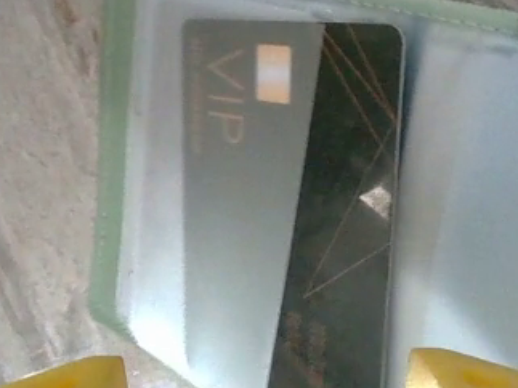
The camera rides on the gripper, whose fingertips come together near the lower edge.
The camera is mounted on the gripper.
Teleop question: on the wrist feed, do I drive up or down to aim at the credit card near x=292, y=111?

up

What forward advance puts the fingertips level with the credit card near x=292, y=111 in cm?

5

